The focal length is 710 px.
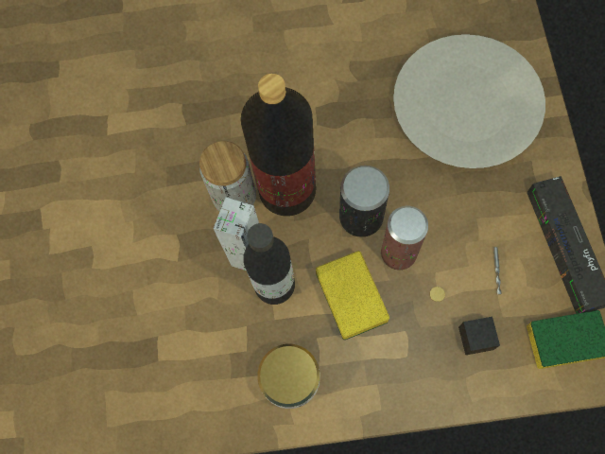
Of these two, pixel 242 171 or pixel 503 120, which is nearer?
pixel 242 171

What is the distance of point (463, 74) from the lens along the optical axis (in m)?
1.133

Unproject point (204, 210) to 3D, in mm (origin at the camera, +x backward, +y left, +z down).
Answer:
(-1079, 149, -25)

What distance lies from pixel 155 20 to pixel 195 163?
0.275 m

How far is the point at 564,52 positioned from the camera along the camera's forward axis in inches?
78.05

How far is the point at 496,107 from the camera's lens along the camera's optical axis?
1112 millimetres

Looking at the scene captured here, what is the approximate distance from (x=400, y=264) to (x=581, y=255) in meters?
0.254

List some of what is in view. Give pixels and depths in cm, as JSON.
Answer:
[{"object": "bottle", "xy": [268, 265], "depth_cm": 87.2}, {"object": "cube", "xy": [478, 336], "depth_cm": 96.2}, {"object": "can", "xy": [404, 237], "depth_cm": 91.3}]

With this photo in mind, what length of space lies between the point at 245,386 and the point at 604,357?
0.500m

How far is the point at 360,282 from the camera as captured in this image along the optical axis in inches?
39.46

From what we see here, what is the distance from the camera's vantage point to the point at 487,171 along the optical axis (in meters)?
1.082

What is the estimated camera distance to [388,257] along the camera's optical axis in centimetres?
100.3

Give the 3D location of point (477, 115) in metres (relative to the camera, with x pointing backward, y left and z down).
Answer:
(-1.109, -0.274, -0.174)

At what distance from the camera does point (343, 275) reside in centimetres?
100.6

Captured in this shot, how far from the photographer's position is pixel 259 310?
1026 mm

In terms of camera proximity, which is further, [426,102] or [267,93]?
[426,102]

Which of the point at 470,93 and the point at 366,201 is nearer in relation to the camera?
the point at 366,201

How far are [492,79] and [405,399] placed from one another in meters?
0.521
